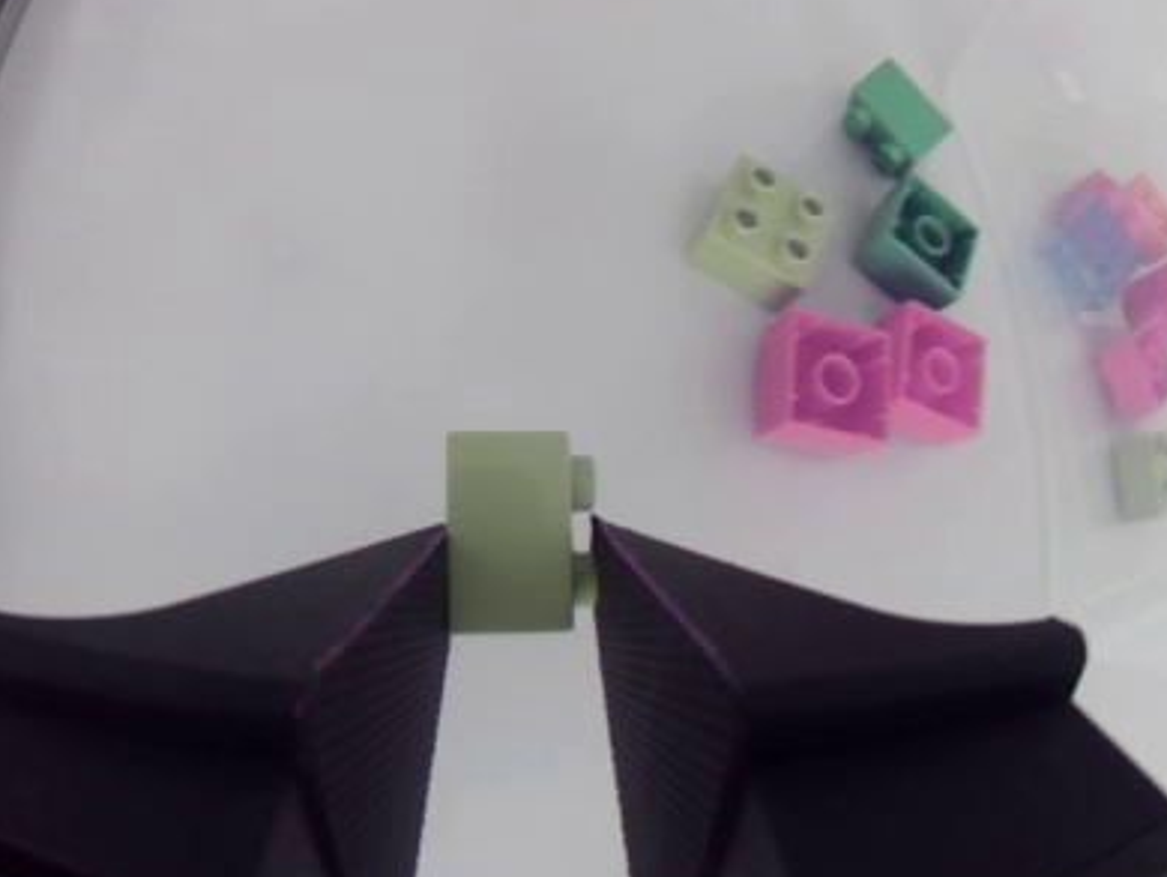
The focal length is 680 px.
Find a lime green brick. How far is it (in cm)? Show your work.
Location: (507, 531)
Edge pixels: (520, 432), (520, 633)
Size in pixels = 633 - 432 = 201 px
Real size: about 3.0 cm
Distance from the camera = focal length * real size / size in pixels = 680 * 3.0 / 201 = 10.1 cm
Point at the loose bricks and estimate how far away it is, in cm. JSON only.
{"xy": [866, 375], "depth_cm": 16.8}
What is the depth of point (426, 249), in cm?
18.2
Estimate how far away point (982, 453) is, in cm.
18.4
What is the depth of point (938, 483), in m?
0.179
